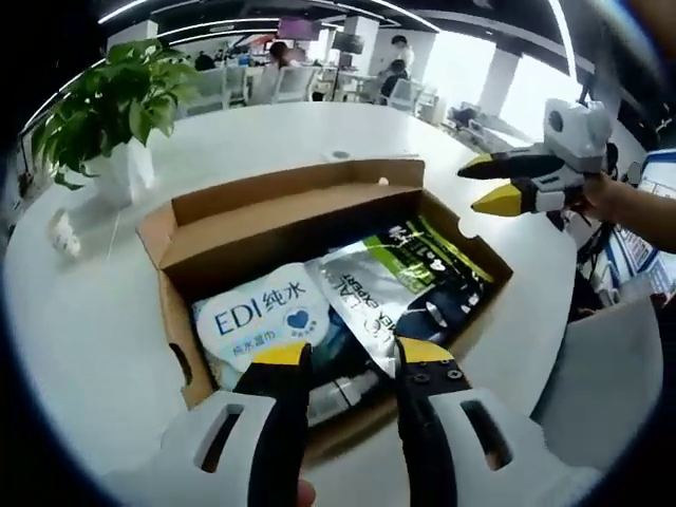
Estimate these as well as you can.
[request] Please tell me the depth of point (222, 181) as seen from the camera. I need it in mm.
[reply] 351
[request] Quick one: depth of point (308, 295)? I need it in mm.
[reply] 165
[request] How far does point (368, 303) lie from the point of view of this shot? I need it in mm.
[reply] 165
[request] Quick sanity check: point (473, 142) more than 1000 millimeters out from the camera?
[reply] Yep.
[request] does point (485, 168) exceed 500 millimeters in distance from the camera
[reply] Nope.
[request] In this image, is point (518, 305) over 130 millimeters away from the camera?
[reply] Yep.
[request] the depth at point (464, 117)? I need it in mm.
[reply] 3520
